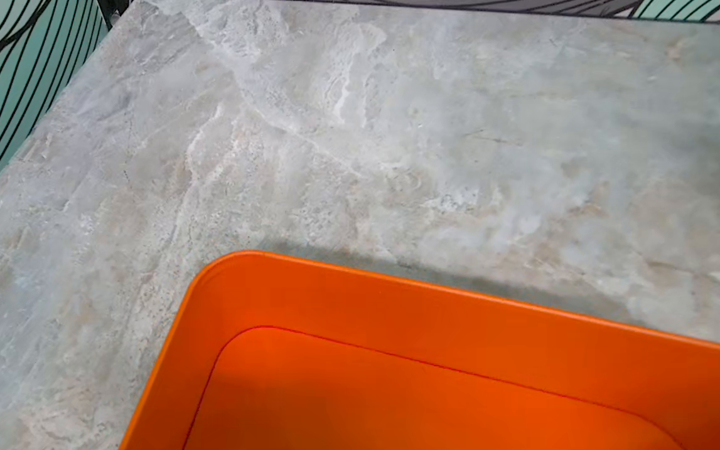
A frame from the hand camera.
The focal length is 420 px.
I'm checking: the surface at <506, 255> further than 300 millimetres from the camera? (yes/no)
Answer: no
Which is at less depth: the surface at <250, 96> or the surface at <582, 346>?
Answer: surface at <582, 346>
Is distance camera to the surface at <614, 123> smaller than 200 millimetres? (yes/no)
Answer: no
